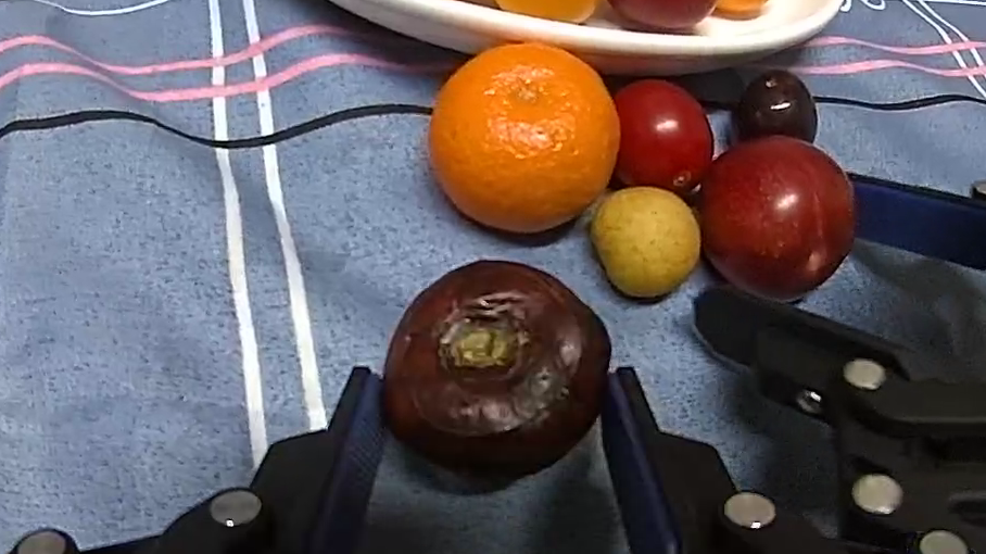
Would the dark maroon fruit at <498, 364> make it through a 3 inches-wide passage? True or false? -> True
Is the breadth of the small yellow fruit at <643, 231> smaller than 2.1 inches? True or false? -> True
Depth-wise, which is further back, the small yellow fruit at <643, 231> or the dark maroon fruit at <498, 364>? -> small yellow fruit
